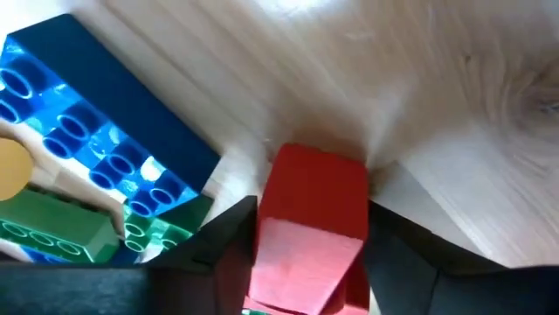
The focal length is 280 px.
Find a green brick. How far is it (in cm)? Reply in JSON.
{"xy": [166, 230], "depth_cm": 11.3}
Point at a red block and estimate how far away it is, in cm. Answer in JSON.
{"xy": [313, 227], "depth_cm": 7.5}
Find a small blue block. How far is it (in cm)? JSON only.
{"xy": [71, 92], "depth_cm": 7.6}
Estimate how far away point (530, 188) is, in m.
0.08
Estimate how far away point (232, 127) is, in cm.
9.2
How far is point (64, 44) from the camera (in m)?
0.08
